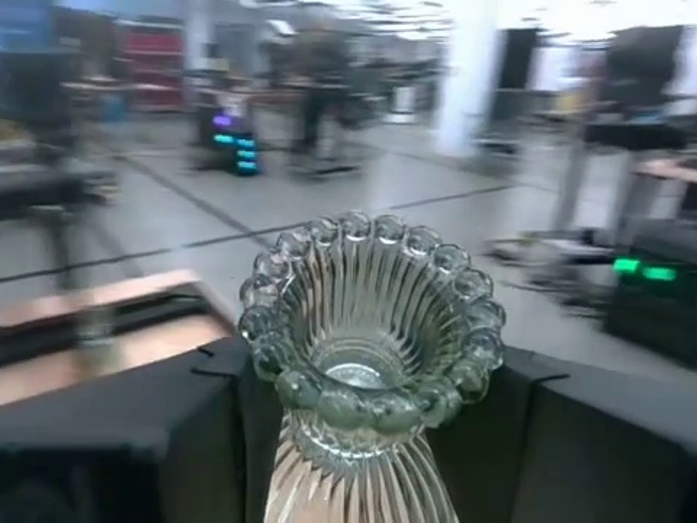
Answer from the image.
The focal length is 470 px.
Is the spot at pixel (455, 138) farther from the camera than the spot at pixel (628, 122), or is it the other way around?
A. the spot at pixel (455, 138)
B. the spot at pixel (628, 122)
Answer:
A
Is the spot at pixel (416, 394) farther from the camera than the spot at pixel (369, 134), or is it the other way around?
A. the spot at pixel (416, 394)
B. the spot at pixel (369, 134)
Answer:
B
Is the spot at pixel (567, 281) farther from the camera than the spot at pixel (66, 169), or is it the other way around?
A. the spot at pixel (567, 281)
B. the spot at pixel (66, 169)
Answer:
A
